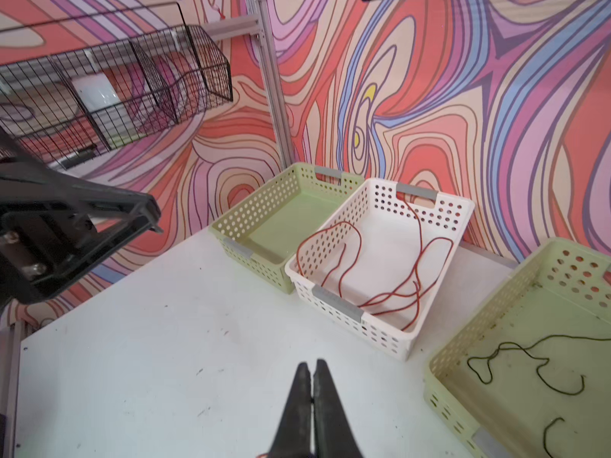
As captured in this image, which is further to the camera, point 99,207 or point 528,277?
point 528,277

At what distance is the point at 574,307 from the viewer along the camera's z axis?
1.199ft

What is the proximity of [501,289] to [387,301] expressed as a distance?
0.157 metres

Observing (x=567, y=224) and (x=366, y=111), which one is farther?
(x=366, y=111)

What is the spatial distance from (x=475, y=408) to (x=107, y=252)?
39.9 cm

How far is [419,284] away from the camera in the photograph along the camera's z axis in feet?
1.420

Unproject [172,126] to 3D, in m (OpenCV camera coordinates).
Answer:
(-0.312, -0.226, 0.603)

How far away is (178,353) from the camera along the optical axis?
1.395 feet

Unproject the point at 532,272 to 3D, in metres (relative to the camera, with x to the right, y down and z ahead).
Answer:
(0.336, 0.061, 0.375)

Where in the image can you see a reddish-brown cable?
(393, 293)

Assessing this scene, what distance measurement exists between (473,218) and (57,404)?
75.8cm

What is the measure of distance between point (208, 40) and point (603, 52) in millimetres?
632

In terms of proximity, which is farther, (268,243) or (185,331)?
(268,243)

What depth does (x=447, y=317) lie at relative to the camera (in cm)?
39.1

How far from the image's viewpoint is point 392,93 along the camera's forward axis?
496mm

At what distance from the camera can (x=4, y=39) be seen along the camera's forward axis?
0.400 meters

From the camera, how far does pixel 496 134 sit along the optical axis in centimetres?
40.1

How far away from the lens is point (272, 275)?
1.530 ft
